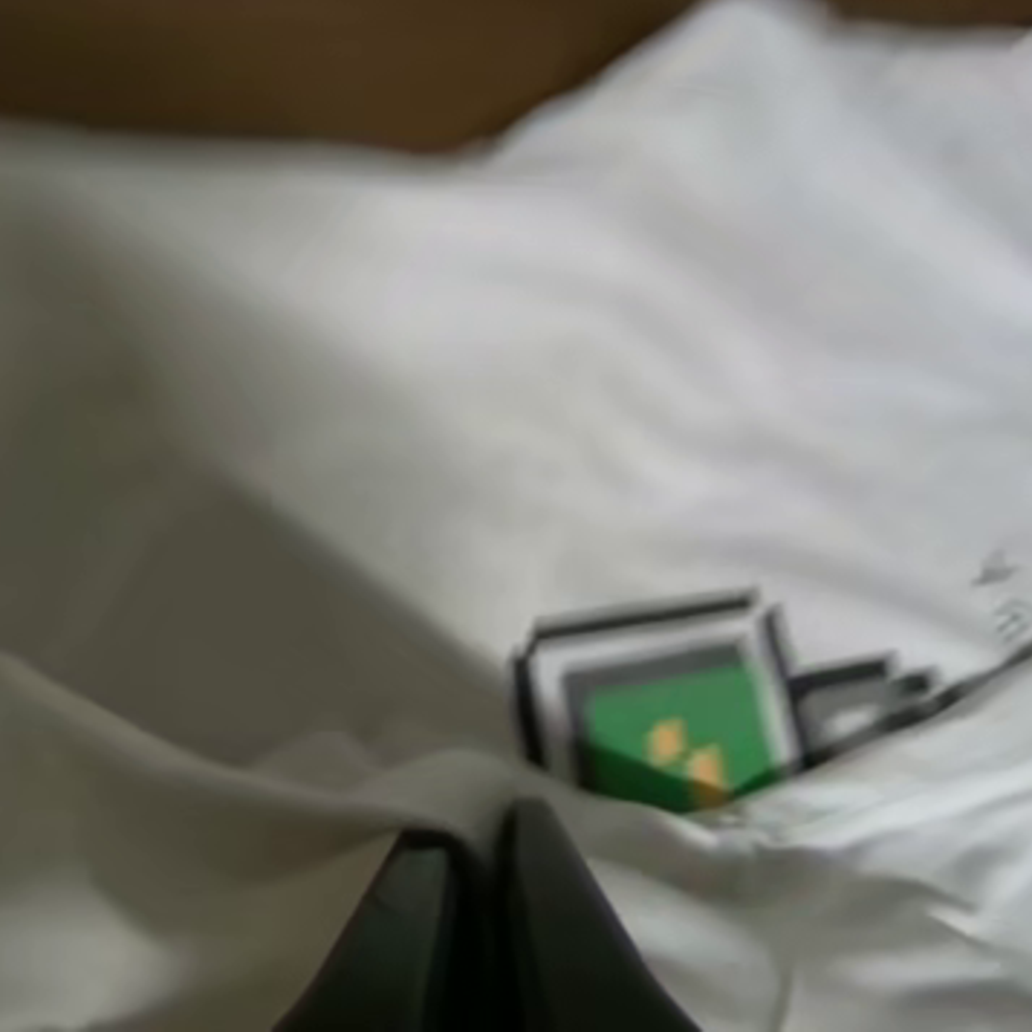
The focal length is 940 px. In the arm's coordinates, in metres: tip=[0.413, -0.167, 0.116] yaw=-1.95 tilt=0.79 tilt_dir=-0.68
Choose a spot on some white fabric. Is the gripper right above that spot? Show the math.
White fabric: at (883, 310)
Where the gripper would land: (296, 815)
Gap right in the picture: about 0.172 m
Gap up in the picture: about 0.151 m
Picture right, in the arm's axes = (cos(yaw), sin(yaw)) = (cos(-1.95), sin(-1.95)) = (-0.370, -0.929)
Picture up, in the arm's axes = (-sin(yaw), cos(yaw)) = (0.929, -0.370)
Move = gap right * picture right + gap up * picture up = 0.172 * (-0.370, -0.929) + 0.151 * (0.929, -0.370) = (0.077, -0.216) m
Target = tip + move = (0.413, -0.167) + (0.077, -0.216) = (0.490, -0.383) m
Length of the move = sqrt(0.077^2 + (-0.216)^2) = 0.229 m
Lined up (within 0.02 m)? 0.229 >= 0.02, so no
